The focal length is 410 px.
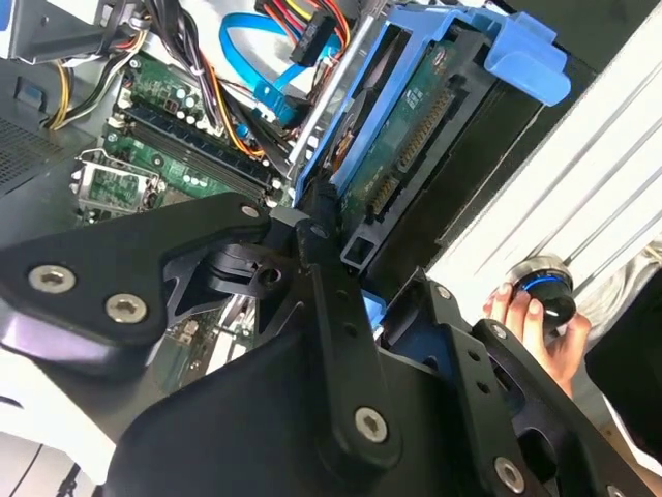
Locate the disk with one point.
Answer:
(414,124)

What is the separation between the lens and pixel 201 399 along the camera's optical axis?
62mm

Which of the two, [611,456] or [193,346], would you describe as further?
[193,346]

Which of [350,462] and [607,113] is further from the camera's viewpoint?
[607,113]

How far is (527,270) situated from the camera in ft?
1.46

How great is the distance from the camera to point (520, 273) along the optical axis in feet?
1.47

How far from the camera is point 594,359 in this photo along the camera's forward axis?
805 mm

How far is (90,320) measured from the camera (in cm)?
6.1

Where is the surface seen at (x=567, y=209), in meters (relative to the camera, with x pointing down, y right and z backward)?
(-0.038, 0.246, -0.420)

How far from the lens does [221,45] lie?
19.9cm

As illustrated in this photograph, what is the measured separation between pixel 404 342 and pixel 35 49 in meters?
0.25

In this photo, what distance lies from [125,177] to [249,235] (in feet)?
1.12

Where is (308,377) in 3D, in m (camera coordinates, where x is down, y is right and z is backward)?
(0.023, -0.004, -0.073)

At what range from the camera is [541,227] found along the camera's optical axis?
0.43 meters

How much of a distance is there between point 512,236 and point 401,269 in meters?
0.36

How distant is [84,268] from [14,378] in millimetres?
19

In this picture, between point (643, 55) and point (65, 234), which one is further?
point (643, 55)

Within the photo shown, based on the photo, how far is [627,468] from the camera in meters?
0.08
